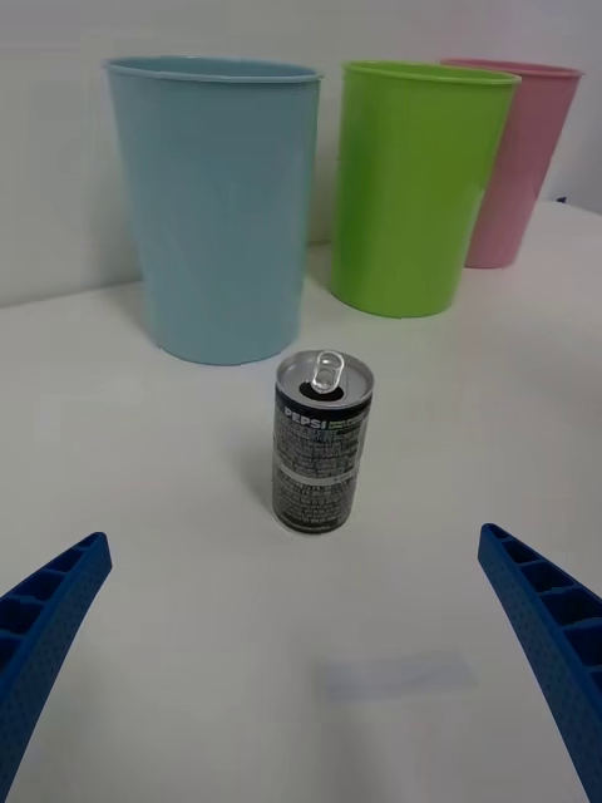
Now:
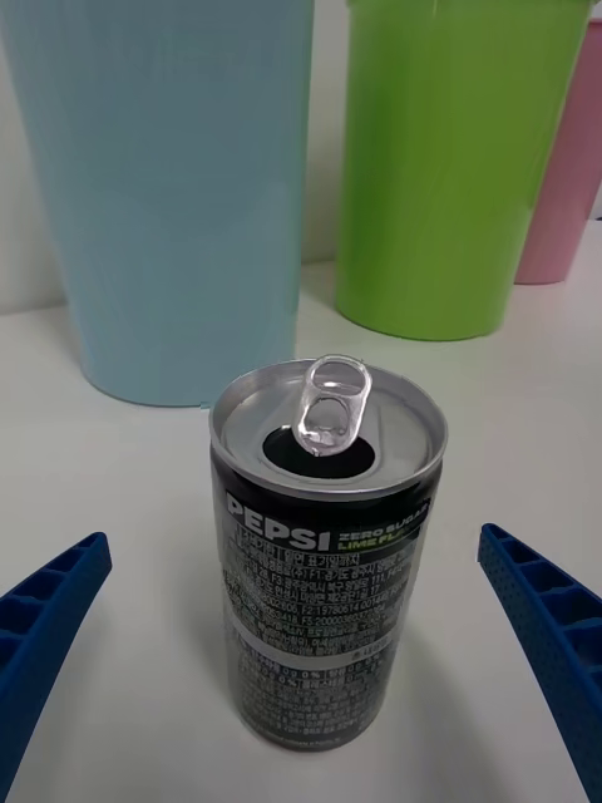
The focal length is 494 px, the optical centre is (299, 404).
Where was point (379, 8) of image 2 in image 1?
[364, 84]
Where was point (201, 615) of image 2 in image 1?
[255, 479]
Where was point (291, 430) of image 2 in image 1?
[310, 383]
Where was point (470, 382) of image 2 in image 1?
[422, 349]
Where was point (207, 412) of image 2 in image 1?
[244, 368]
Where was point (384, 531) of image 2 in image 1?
[346, 421]
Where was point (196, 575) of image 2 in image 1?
[250, 461]
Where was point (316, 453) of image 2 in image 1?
[320, 392]
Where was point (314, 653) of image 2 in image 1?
[317, 476]
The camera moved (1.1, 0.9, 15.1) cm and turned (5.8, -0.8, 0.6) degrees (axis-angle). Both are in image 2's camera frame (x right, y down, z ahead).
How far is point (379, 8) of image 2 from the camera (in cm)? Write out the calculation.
In image 1: (364, 84)
Lens distortion: small
Corrected for the turn = (364, 84) rotated by (-5.8, 0.8, -0.6) degrees = (364, 150)
Parallax in y = 150 - 8 = 142 px
Pixels from centre = 150 - 404 = -254 px
Depth = (focal length * move down - pixels from centre * move ahead) / parallax = (494 * 0.9 - (-254) * 15.1) / 142 = (444.6 - (-3835.4)) / 142 = 4280 / 142 = 30.1 cm
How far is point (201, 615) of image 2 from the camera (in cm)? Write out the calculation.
In image 1: (255, 479)
Lens distortion: small
Corrected for the turn = (255, 479) rotated by (-5.8, 0.8, -0.6) degrees = (262, 531)
Parallax in y = 531 - 615 = -84 px
Pixels from centre = 531 - 404 = 127 px
Depth = (focal length * move down - pixels from centre * move ahead) / parallax = (494 * 0.9 - 127 * 15.1) / (-84) = (444.6 - 1917.7) / (-84) = -1473.1 / (-84) = 17.5 cm
